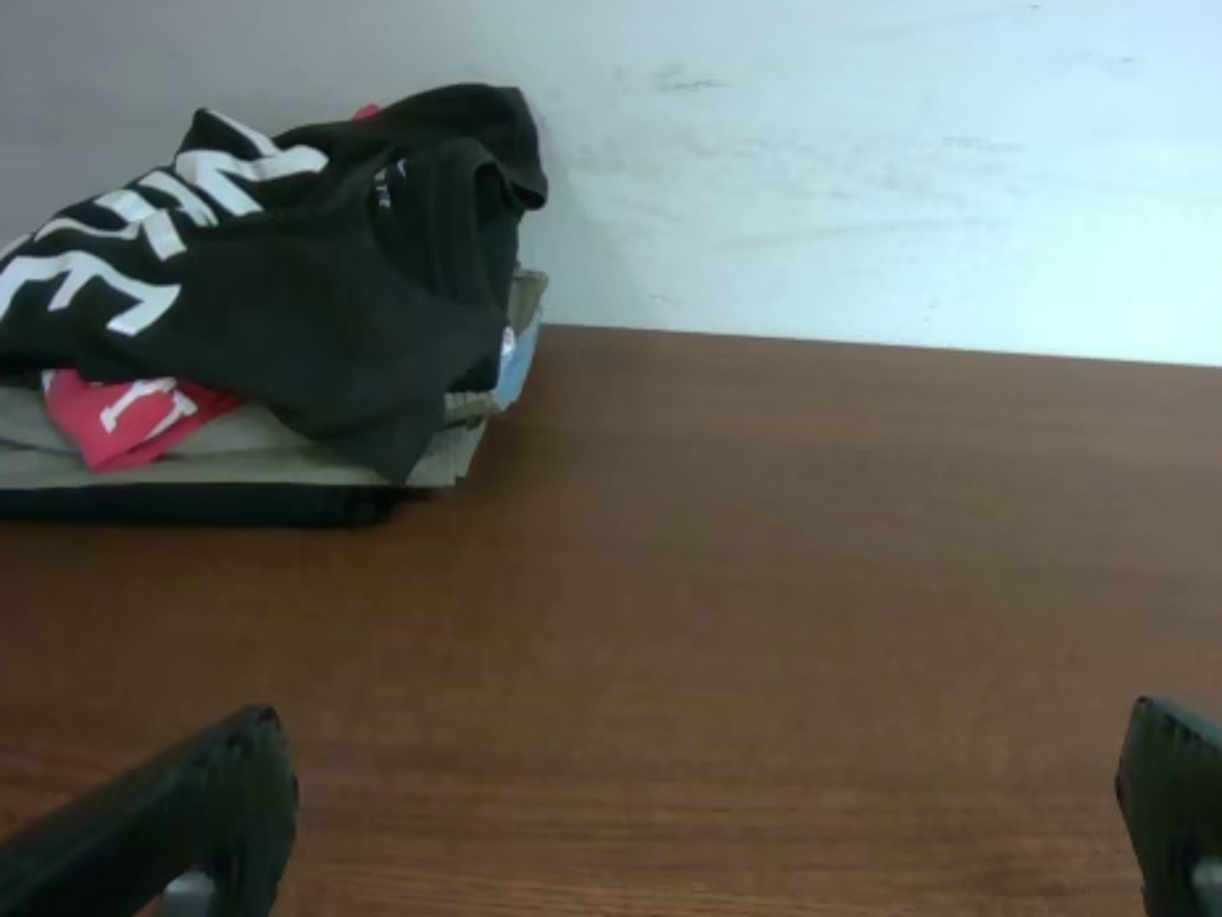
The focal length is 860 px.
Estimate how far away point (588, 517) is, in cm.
42.5
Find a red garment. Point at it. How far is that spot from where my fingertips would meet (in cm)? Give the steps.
Where the fingertips would meet: at (708, 747), depth ≈ 9.5 cm
Red garment: at (127, 420), depth ≈ 37.8 cm
Ahead = object depth - fingertip depth = 37.8 - 9.5 = 28.3 cm
Right of the fingertips ≈ -26.2 cm
Down from the fingertips ≈ -4.5 cm
Straight-line distance = √(ahead² + right² + down²) = √(28.3² + (-26.2)² + (-4.5)²) = 38.8 cm
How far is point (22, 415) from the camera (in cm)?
39.1
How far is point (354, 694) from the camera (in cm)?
31.8
